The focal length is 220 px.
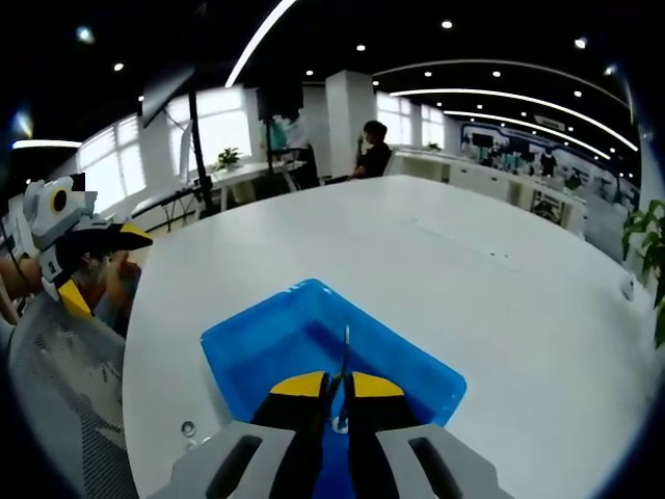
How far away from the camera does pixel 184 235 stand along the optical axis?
0.518 meters

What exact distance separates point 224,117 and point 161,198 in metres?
3.741

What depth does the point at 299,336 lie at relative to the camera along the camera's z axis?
0.217 metres

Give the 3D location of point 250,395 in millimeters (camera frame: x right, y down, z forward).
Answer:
(-73, 112, 157)

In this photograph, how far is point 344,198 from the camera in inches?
26.39

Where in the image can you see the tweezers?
(345, 353)

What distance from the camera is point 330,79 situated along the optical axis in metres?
3.047

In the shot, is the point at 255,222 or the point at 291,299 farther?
the point at 255,222

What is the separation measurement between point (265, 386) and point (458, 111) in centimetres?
732.8

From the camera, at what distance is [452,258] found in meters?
0.337

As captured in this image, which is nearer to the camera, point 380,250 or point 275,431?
point 275,431

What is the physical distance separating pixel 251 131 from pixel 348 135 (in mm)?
1857

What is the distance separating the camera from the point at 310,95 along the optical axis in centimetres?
356.6

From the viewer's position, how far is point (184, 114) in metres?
2.499

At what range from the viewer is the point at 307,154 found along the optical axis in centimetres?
228.5

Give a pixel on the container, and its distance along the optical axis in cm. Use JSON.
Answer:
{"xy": [302, 332], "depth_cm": 22.1}

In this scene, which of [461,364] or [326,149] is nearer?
[461,364]

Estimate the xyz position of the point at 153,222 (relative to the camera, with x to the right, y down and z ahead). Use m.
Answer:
(-3.411, -0.816, 3.012)

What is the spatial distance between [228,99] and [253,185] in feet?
7.461
